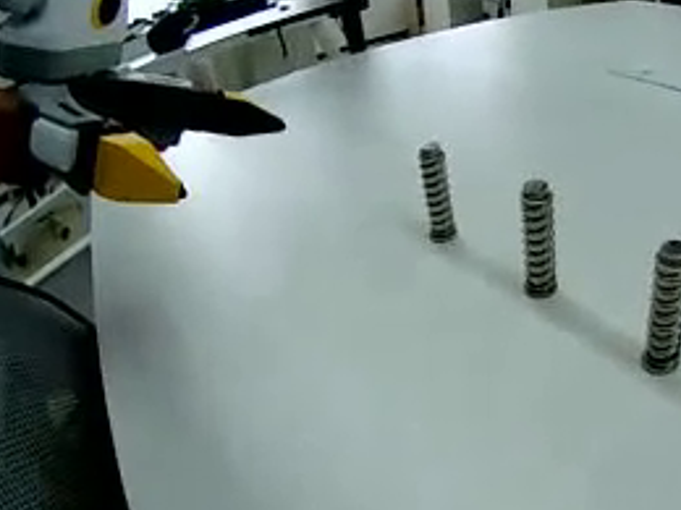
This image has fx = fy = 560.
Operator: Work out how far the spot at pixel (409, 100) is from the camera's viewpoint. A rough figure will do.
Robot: about 59 cm
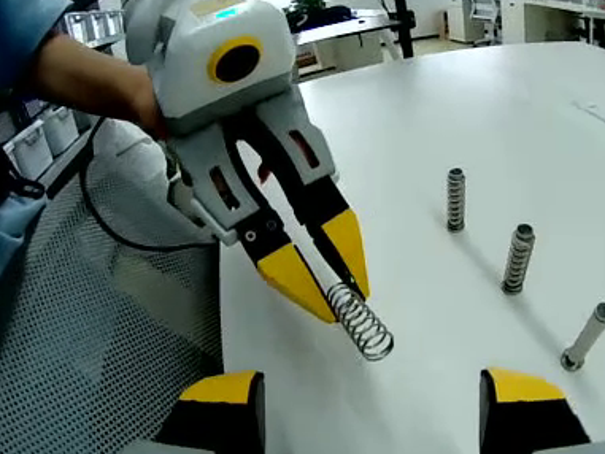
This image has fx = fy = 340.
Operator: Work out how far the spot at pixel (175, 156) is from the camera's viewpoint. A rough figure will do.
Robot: about 18 cm
